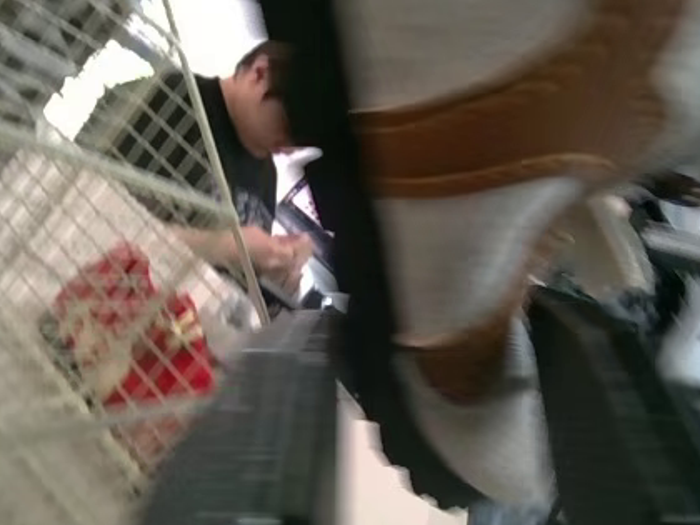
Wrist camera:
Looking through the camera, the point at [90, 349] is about 37 centimeters away.
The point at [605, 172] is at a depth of 8 centimeters.
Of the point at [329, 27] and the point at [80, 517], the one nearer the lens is the point at [329, 27].
